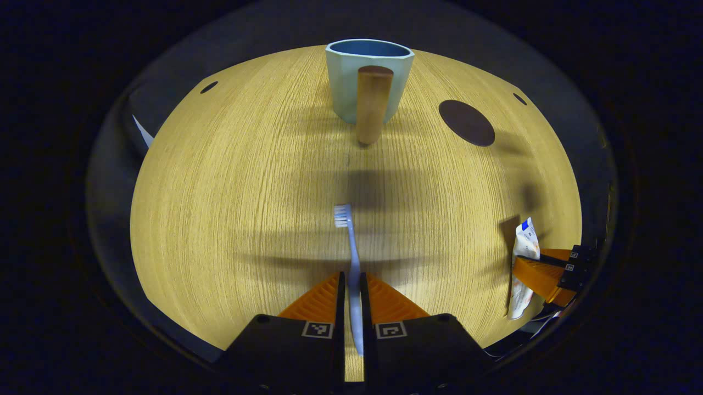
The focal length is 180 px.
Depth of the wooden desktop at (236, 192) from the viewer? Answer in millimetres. 204 millimetres
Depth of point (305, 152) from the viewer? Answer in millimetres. 216 millimetres
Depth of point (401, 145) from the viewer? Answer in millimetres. 219 millimetres
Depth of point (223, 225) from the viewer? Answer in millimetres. 193 millimetres
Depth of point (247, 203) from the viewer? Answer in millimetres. 200 millimetres
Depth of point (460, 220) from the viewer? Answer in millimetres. 194 millimetres
